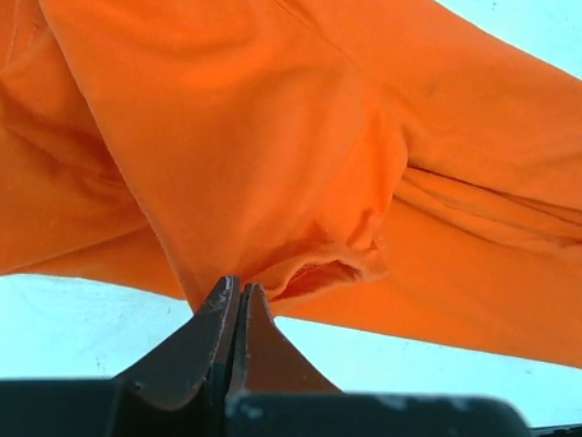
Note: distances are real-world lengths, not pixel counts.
The segment joining point (455, 266) and point (503, 100) has a length of 11.3 centimetres.
In the depth comparison of point (149, 198) and point (503, 100), the closer one is point (149, 198).
The range from the camera to point (224, 260) is 22.6 centimetres.
By my estimate, point (455, 266) is 35.0 centimetres from the camera.
Of the two, point (24, 190) and point (508, 120), the farther is point (508, 120).
The real-world distance between point (508, 120) and point (24, 190) is approximately 29.0 centimetres.
